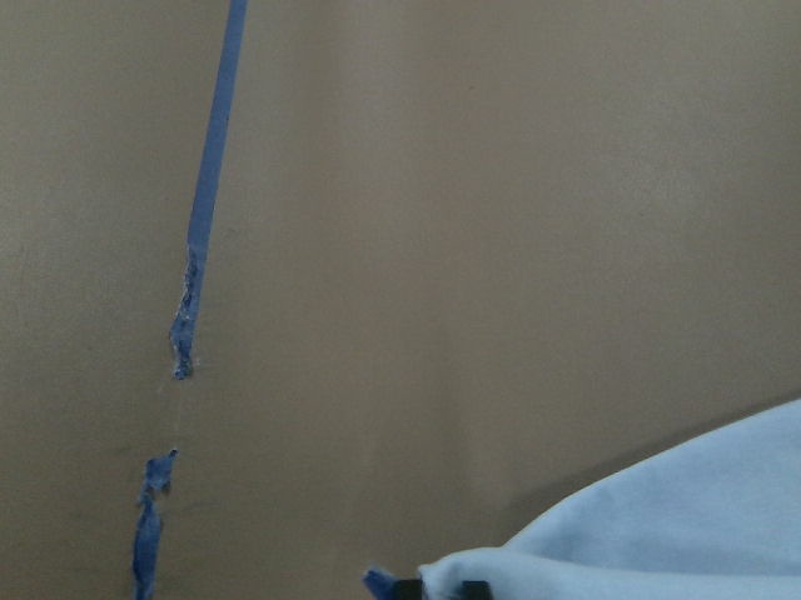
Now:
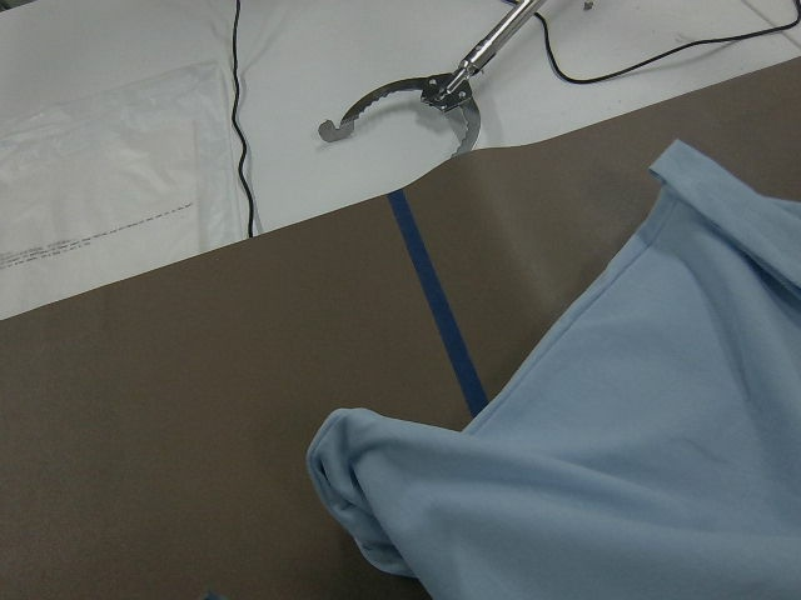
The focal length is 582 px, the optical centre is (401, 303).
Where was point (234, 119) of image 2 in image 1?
out of view
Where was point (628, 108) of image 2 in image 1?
out of view
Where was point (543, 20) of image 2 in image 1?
out of view
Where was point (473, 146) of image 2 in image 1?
out of view
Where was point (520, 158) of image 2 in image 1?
out of view
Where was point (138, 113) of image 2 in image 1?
out of view
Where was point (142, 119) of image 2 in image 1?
out of view
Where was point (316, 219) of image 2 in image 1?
out of view
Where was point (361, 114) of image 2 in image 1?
out of view
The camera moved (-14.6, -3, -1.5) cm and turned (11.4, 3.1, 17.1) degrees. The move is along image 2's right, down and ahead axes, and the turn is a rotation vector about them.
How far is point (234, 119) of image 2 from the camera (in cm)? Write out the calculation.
Match in image 1: out of view, so can't triangulate
Depth by eye ≈ 60.9 cm
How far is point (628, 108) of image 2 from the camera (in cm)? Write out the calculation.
Match in image 1: out of view, so can't triangulate
Depth by eye ≈ 53.1 cm
